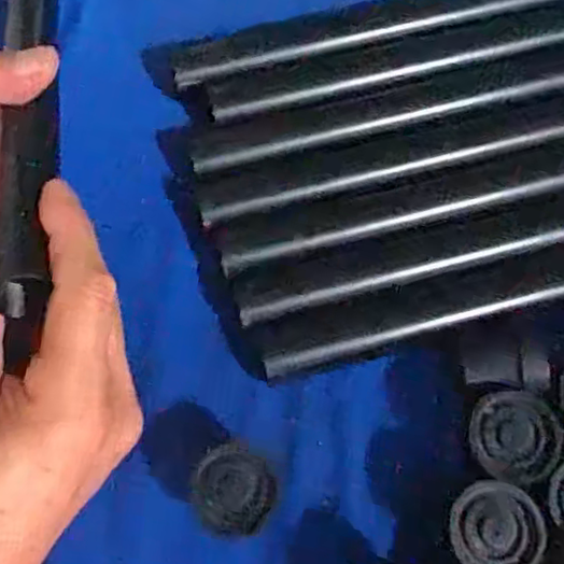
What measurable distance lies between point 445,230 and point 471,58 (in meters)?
0.096

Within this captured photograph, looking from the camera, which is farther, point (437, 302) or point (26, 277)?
point (437, 302)

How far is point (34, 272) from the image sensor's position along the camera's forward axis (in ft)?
0.860

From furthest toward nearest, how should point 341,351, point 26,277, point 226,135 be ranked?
point 226,135, point 341,351, point 26,277

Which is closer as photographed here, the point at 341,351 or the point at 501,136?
the point at 341,351

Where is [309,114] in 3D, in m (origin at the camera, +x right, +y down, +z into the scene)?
(0.013, -0.081, 0.345)

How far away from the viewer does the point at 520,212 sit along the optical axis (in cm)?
33.1

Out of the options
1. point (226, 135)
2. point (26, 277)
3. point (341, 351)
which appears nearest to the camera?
point (26, 277)

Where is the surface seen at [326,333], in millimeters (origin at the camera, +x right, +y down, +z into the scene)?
(19, 22, 309)

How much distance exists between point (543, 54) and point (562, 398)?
17.7cm

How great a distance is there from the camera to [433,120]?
0.347 meters

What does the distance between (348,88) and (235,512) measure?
0.204m

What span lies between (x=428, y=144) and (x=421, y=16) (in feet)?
0.242

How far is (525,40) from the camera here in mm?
363

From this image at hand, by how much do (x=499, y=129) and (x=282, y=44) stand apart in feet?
0.376

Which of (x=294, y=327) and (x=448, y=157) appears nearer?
(x=294, y=327)

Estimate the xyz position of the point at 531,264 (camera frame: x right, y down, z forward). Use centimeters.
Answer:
(11.1, -0.8, 32.3)

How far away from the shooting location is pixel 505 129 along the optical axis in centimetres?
34.7

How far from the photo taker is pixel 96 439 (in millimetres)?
241

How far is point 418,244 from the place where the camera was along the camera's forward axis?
325 mm

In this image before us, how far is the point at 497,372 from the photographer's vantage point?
298 millimetres

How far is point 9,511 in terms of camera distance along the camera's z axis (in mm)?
233

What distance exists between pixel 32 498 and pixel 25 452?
0.73 inches
